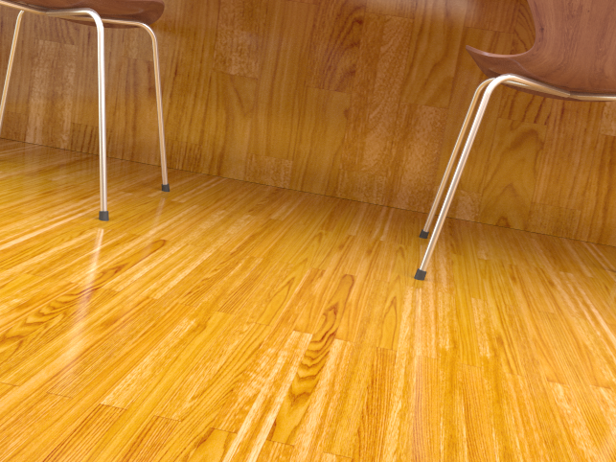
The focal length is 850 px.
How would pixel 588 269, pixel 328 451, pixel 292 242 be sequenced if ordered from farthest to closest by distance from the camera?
pixel 588 269
pixel 292 242
pixel 328 451

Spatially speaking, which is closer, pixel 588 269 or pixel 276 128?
pixel 588 269

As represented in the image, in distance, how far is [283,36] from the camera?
2.05 m

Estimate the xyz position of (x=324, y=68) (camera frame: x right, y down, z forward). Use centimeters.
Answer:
(4, -39, 206)

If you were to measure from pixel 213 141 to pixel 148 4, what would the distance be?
585mm

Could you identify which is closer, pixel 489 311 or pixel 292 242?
pixel 489 311

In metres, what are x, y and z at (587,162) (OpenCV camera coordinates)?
(0.66, -0.16, 2.01)

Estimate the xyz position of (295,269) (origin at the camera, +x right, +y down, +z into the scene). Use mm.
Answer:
(-20, 63, 1372)

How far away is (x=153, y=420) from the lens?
0.78m

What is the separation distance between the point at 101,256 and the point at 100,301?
0.21 m

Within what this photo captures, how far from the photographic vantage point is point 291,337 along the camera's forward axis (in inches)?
41.4

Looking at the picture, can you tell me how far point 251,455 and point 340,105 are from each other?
4.67ft

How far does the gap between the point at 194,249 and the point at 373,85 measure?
0.83 meters

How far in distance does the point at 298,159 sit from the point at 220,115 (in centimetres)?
22

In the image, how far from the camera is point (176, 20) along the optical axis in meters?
2.09

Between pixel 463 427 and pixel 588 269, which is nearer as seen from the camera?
pixel 463 427

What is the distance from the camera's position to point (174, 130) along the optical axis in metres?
2.14

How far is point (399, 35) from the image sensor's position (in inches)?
79.4

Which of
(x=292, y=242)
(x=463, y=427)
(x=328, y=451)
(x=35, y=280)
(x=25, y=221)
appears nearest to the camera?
(x=328, y=451)

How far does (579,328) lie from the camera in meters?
1.30

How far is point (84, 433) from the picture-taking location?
0.73 metres

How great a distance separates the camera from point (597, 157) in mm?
2002

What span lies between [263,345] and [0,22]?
151 centimetres
